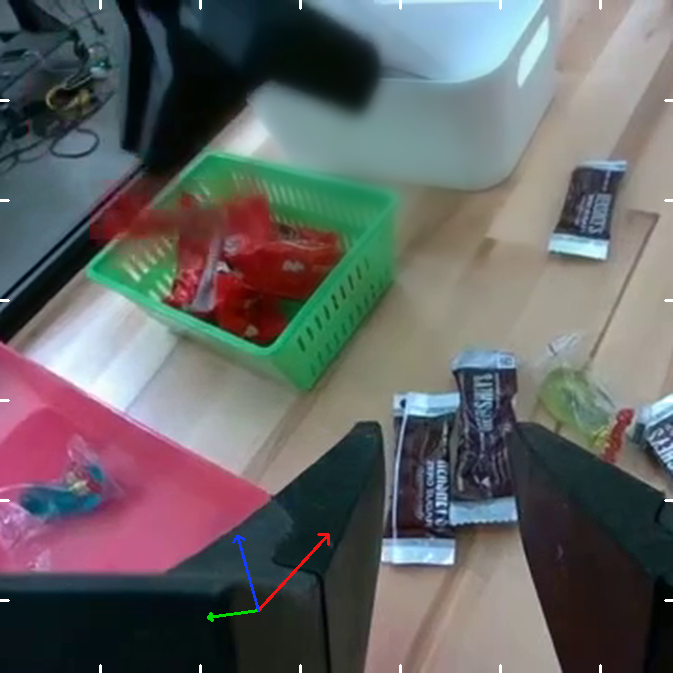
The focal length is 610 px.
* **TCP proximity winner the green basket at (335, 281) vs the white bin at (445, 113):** green basket
